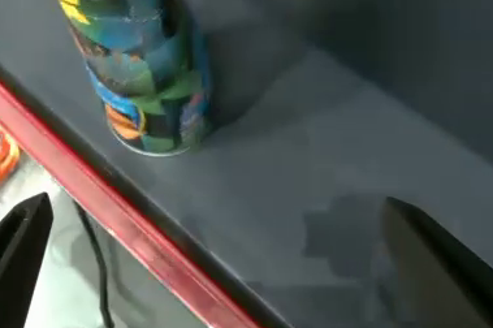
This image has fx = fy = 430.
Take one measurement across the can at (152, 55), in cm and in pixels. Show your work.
Real span ≈ 5.6 cm
Opposite edges: (92, 80), (200, 36)
Apparent span = √((200 − 92)² + (80 − 36)²) = 117 px
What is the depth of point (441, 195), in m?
0.24
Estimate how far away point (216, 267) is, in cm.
23.7
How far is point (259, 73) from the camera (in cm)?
27.1
